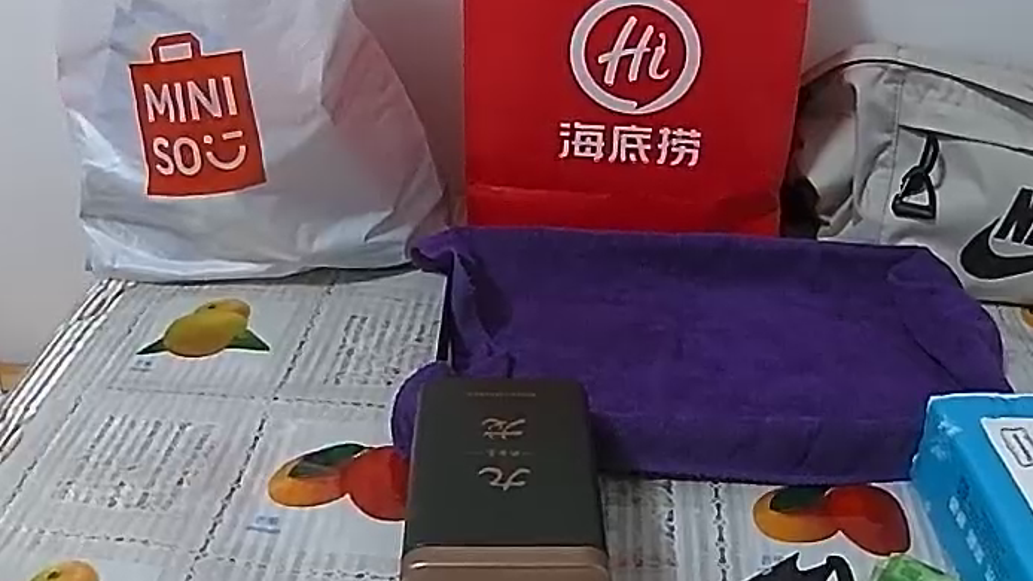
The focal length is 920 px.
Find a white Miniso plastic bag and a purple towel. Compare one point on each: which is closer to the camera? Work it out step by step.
White Miniso plastic bag: pixel (247, 134), depth ≈ 50.8 cm
Purple towel: pixel (727, 356), depth ≈ 56.1 cm
Depths: 50.8 < 56.1
Closer to the camera: white Miniso plastic bag
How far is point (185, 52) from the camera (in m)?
0.474
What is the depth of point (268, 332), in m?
0.550
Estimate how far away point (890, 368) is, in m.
0.565
